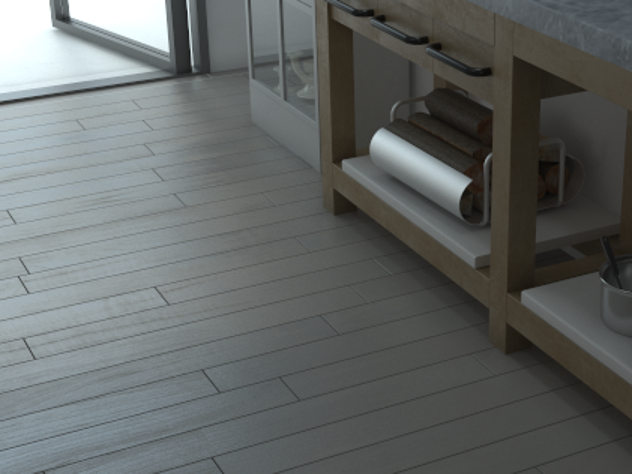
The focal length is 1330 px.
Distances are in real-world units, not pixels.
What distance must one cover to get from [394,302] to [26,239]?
4.06 feet

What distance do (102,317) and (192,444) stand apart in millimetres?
732

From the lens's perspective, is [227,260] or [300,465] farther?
[227,260]

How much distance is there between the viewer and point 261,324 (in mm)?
3682

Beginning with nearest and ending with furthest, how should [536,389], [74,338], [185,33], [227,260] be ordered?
1. [536,389]
2. [74,338]
3. [227,260]
4. [185,33]

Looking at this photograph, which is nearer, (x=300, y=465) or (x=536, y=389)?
(x=300, y=465)

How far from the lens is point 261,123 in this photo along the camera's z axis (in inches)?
203

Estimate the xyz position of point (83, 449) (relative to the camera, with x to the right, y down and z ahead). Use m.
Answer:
(-0.53, 0.49, 3.15)

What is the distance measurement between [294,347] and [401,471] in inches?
25.5

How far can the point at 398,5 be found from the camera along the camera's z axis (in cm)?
365

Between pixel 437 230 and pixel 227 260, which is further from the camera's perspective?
pixel 227 260

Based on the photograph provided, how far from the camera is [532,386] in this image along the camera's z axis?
3.32 metres

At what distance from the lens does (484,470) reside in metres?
2.99

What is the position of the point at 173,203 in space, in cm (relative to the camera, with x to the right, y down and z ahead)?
(-47, -11, 450)

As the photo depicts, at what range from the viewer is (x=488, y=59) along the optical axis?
3.26 meters

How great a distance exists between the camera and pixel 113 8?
74.0 ft

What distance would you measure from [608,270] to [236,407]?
967mm

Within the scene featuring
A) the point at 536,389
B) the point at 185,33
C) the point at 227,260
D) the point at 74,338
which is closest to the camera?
the point at 536,389

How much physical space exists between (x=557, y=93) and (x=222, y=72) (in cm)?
272

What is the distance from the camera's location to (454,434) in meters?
3.13

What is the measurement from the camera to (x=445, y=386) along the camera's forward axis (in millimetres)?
3336

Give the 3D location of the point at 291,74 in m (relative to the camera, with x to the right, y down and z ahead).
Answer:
(-0.37, -2.58, 21.18)

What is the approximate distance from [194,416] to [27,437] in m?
0.39
